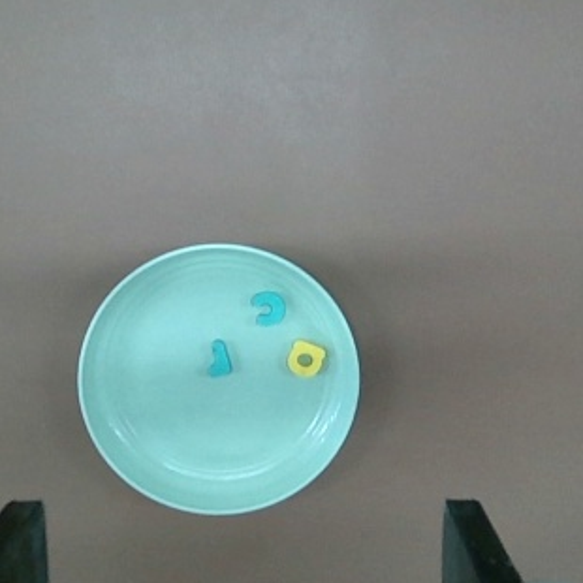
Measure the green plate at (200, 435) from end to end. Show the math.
Actual size ≈ 19.5 cm
Edges: (79, 379), (358, 379)
Apparent size = 358 - 79 = 279 px
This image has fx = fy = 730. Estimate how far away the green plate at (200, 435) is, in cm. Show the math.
Distance from the camera = focal length * actual size / apparent size = 730 * 19.5 / 279 = 51.0 cm
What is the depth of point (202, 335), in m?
0.526
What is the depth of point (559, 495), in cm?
56.5
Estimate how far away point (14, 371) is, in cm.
52.8
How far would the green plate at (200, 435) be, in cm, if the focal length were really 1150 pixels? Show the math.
Distance from the camera = focal length * actual size / apparent size = 1150 * 19.5 / 279 = 80.4 cm
